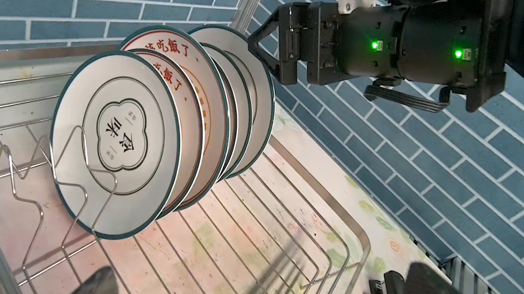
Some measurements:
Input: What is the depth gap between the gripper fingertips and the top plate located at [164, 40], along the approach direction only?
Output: roughly 27.4cm
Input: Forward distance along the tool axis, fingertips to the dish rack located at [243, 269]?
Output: roughly 19.4cm
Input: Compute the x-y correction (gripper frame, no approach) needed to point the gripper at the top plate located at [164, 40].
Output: 10.6cm left; 0.0cm up
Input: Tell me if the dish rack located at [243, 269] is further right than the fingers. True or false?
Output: false
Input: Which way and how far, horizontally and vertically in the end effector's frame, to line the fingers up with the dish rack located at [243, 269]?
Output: 1.8cm left; 26.1cm down
